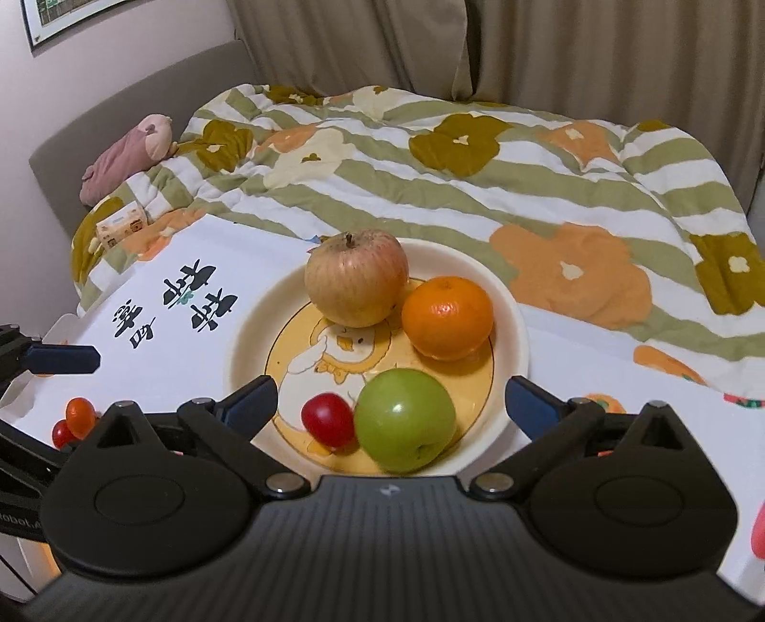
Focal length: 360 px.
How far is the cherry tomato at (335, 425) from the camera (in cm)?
20.7
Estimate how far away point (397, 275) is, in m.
0.236
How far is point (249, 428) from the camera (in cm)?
10.2
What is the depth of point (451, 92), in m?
1.019
